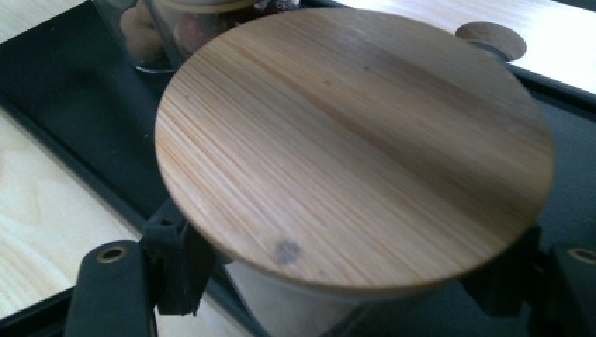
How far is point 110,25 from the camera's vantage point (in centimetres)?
18.2

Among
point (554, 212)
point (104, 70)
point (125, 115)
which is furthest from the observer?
point (104, 70)

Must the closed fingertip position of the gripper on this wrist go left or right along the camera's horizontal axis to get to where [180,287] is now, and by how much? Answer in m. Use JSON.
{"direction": "left", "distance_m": 0.036}

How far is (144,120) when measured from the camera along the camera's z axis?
0.178 metres

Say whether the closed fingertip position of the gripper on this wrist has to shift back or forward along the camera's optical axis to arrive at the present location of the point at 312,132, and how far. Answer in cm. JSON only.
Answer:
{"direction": "back", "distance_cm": 4.9}

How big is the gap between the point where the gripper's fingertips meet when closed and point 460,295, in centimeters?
7.4

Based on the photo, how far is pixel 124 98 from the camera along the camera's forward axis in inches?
7.39

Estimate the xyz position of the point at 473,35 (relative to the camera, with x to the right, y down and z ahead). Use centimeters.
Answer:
(13.4, -10.1, 23.2)

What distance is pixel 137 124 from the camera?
176 mm

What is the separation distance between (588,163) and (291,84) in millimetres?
174

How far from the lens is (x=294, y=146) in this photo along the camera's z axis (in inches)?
2.41

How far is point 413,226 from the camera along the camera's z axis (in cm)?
5.2

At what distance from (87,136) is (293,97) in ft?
0.515

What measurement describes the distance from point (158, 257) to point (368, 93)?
0.060 m

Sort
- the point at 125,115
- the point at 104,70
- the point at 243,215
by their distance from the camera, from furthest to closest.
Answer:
1. the point at 104,70
2. the point at 125,115
3. the point at 243,215

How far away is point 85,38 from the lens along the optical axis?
222 mm

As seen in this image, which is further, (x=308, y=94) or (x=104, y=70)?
(x=104, y=70)

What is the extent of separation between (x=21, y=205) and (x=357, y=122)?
0.185 m

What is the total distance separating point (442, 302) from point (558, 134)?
121 mm

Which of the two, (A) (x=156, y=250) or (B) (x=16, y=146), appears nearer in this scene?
(A) (x=156, y=250)

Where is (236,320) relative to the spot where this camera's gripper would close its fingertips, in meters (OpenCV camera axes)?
(-0.033, 0.053, 0.007)

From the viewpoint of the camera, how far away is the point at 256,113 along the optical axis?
66mm

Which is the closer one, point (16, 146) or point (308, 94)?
point (308, 94)

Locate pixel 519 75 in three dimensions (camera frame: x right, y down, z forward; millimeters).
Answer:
(135, -57, 185)

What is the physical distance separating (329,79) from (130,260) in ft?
0.191

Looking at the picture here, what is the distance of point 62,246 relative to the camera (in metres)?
0.146

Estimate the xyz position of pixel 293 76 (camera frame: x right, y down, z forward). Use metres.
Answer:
(-0.001, -0.021, 0.072)
